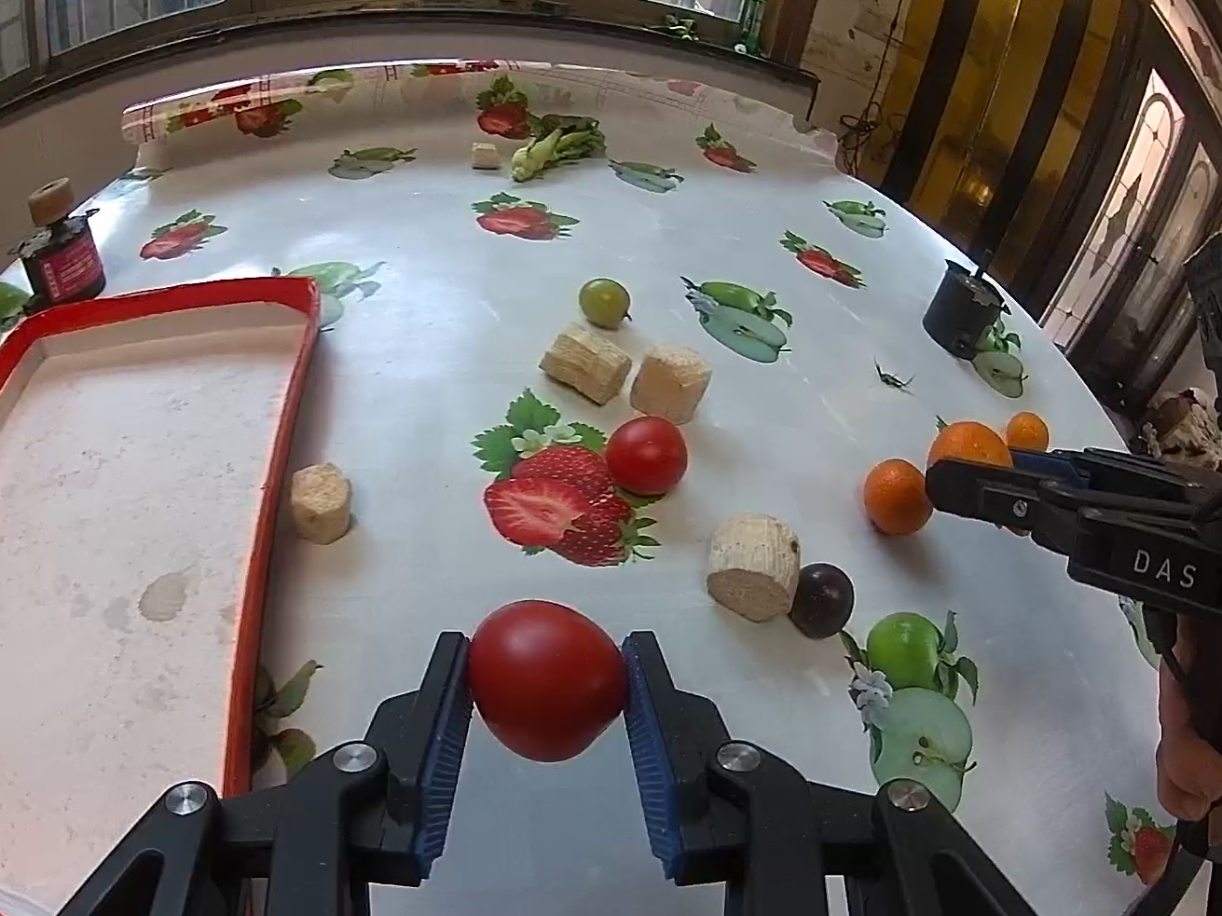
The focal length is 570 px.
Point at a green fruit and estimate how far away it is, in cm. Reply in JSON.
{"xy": [603, 301], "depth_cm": 29.1}
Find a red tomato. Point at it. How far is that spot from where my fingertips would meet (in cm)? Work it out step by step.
Where the fingertips would meet: at (542, 649), depth: about 13.1 cm
Red tomato: at (545, 682), depth: about 10.3 cm
Ahead = object depth - fingertip depth = 10.3 - 13.1 = -2.8 cm
Right of the fingertips: about 0.1 cm
Down from the fingertips: about -0.1 cm
Straight-line distance = sqrt(ahead^2 + right^2 + down^2) = sqrt((-2.8)^2 + 0.1^2 + (-0.1)^2) = 2.8 cm
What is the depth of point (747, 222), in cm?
45.6
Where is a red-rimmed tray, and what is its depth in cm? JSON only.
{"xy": [268, 483], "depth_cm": 17.9}
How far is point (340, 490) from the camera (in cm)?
19.8
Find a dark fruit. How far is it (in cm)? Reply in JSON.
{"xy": [822, 601], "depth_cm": 18.8}
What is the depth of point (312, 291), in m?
0.25
